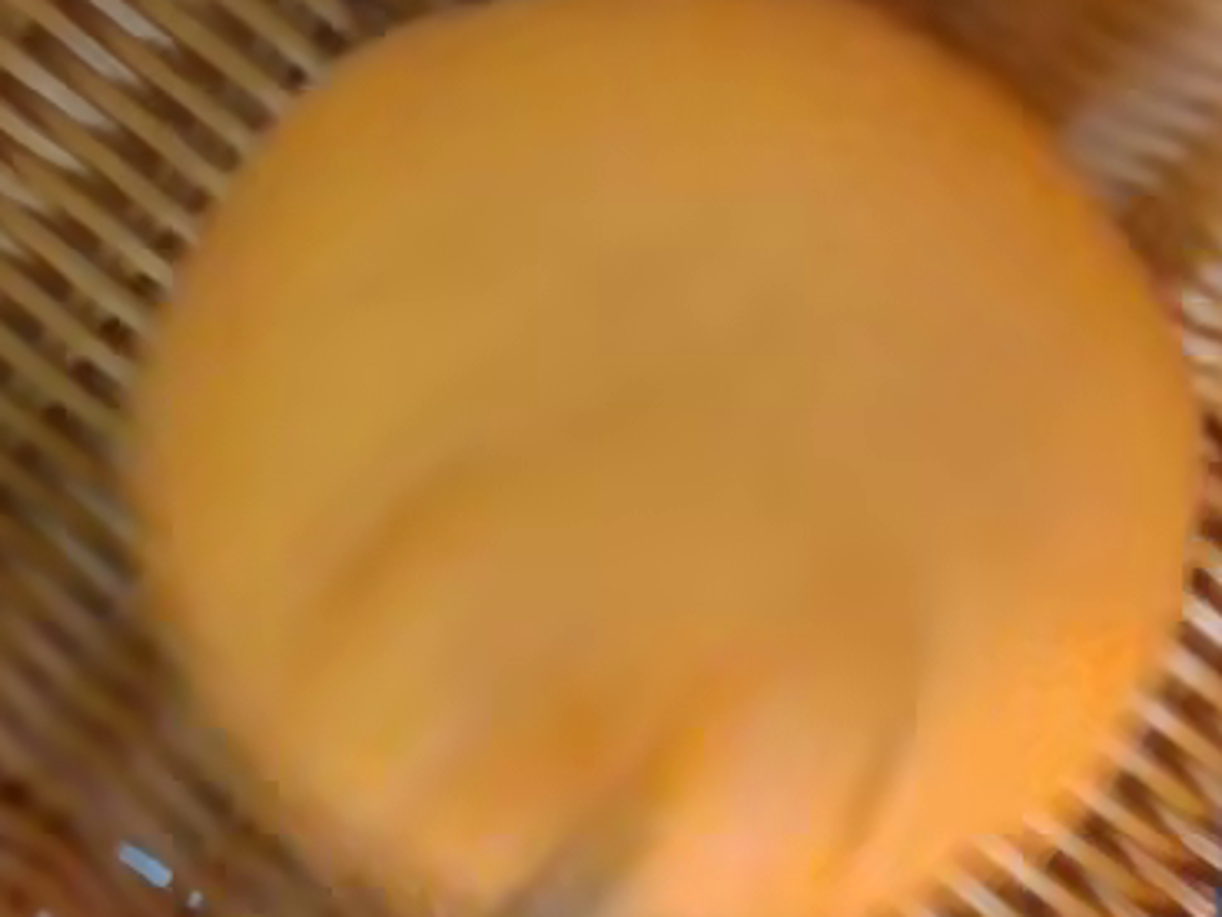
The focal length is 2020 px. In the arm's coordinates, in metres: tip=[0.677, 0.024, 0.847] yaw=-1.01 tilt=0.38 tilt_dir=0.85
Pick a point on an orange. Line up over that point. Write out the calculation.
Orange: pixel (669, 436)
Spot straight below the gripper: (491, 590)
Error right in the picture ≈ 0.016 m
Error up in the picture ≈ 0.023 m
Picture right, in the arm's axes = (cos(yaw), sin(yaw)) = (cos(-1.01), sin(-1.01)) = (0.532, -0.847)
Picture up, in the arm's axes = (-sin(yaw), cos(yaw)) = (0.847, 0.532)
Move = error right × picture right + error up × picture up = 0.016 × (0.532, -0.847) + 0.023 × (0.847, 0.532) = (0.028, -0.001) m
Target = tip + move = (0.677, 0.024) + (0.028, -0.001) = (0.705, 0.023) m
Length of the move = √(0.028² + (-0.001)²) = 0.028 m
Already lined up (within 0.02 m)? 0.028 ≥ 0.02, so no
